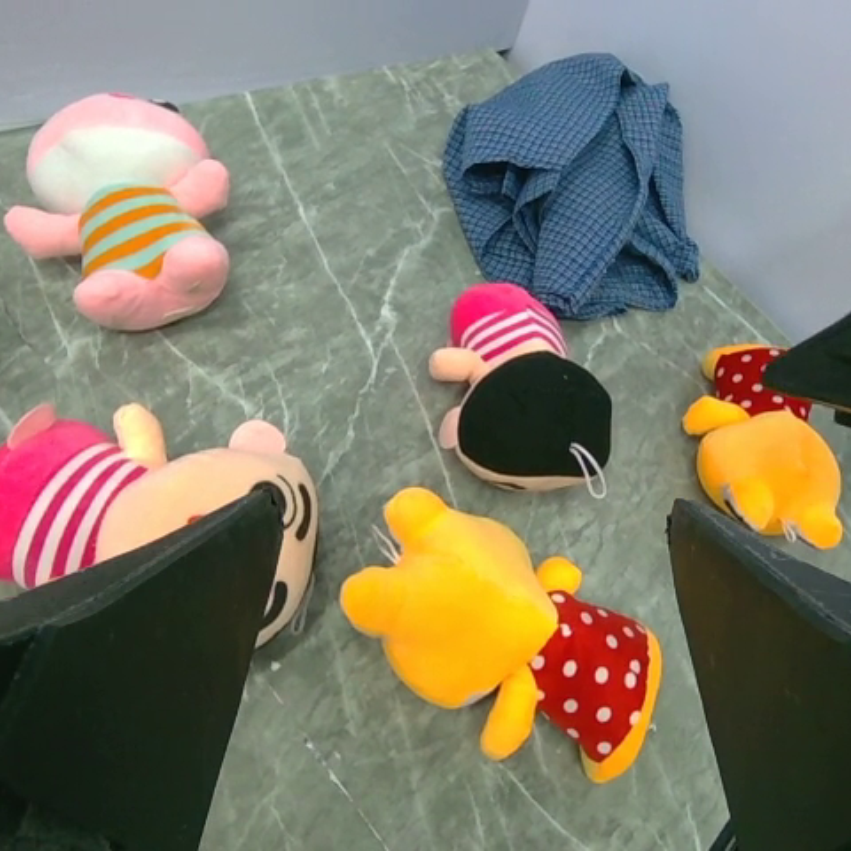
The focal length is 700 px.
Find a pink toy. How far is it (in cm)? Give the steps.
Location: (123, 176)
Endpoints: (46, 121), (212, 301)
Size in pixels = √((212 − 46)² + (301 − 121)²) = 245 px
Actual size ≈ 15.7 cm
Distance from the camera = focal length × actual size ÷ size in pixels = 700 × 15.7 ÷ 245 = 44.9 cm
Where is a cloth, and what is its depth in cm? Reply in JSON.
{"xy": [564, 176], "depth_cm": 61.7}
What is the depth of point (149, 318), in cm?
45.5
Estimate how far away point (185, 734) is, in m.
0.106
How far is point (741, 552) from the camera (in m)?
0.110
